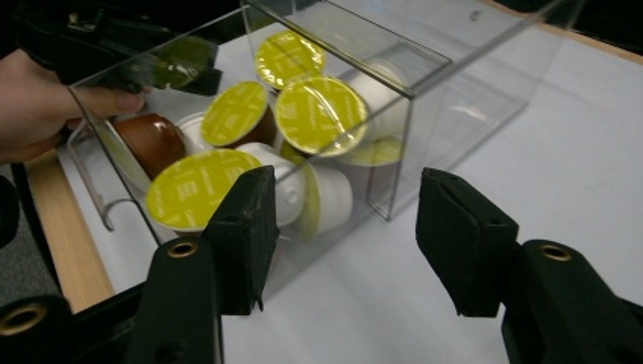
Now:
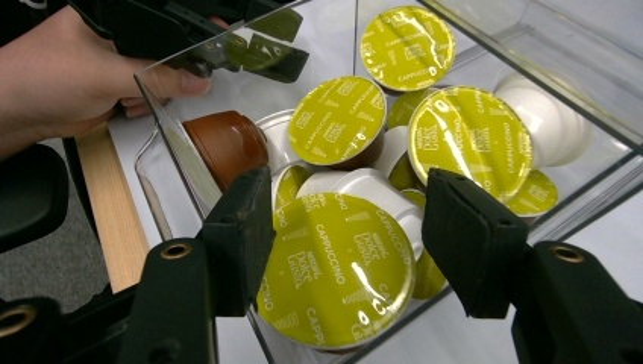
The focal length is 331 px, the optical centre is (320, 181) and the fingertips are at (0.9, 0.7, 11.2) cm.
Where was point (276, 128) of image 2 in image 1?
[193, 127]
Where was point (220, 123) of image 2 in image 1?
[143, 122]
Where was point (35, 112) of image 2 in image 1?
out of view
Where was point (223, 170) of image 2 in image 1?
[148, 157]
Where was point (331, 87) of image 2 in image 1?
[232, 91]
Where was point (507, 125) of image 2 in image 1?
[347, 97]
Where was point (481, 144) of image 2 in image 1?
[328, 111]
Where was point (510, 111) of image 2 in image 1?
[350, 89]
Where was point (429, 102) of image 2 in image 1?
[291, 87]
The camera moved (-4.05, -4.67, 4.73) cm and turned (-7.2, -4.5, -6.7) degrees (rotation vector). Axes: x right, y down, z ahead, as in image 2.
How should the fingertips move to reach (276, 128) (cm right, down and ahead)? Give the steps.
Match in image 1: (193, 127)
Lens distortion: small
Corrected for the turn = (193, 127) rotated by (7.2, 4.5, 6.7) degrees = (228, 72)
Parallax in y = 72 - 128 = -56 px
Pixels from centre = 72 - 181 = -109 px
Depth = (focal length * move down - pixels from centre * move ahead) / parallax = (331 * (-4.67) - (-109) * 4.73) / (-56) = (-1545.77 - (-515.57)) / (-56) = -1030.2 / (-56) = 18.4 cm
Right of the camera = (x - centre x) * depth / focal length = (276 - 320) * 18.4 / 331 = -2.4 cm
Down from the camera = (y - centre y) * depth / focal length = (128 - 181) * 18.4 / 331 = -2.9 cm
Offset = (right, down, depth) - fingertips = (-2.4, -2.9, 18.4) - (0.9, 0.7, 11.2) = (-3.3, -3.6, 7.2) cm
Between the fingers? no
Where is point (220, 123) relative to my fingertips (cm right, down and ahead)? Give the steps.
Match in image 1: (143, 122)
Lens distortion: small
Corrected for the turn = (143, 122) rotated by (7.2, 4.5, 6.7) degrees = (180, 62)
Parallax in y = 62 - 123 = -61 px
Pixels from centre = 62 - 181 = -119 px
Depth = (focal length * move down - pixels from centre * move ahead) / parallax = (331 * (-4.67) - (-119) * 4.73) / (-61) = (-1545.77 - (-562.87)) / (-61) = -982.9 / (-61) = 16.1 cm
Right of the camera = (x - centre x) * depth / focal length = (220 - 320) * 16.1 / 331 = -4.9 cm
Down from the camera = (y - centre y) * depth / focal length = (123 - 181) * 16.1 / 331 = -2.8 cm
Offset = (right, down, depth) - fingertips = (-4.9, -2.8, 16.1) - (0.9, 0.7, 11.2) = (-5.8, -3.5, 4.9) cm
Between the fingers? no
